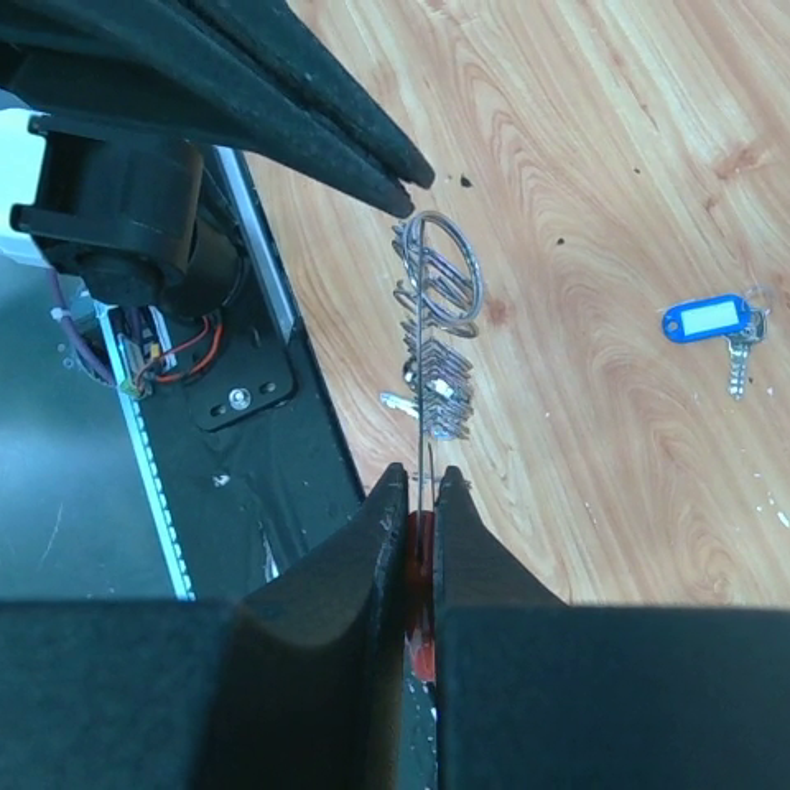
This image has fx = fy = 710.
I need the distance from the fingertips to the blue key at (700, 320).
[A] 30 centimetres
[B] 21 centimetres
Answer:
A
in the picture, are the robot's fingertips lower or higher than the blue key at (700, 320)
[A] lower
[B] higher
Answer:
A
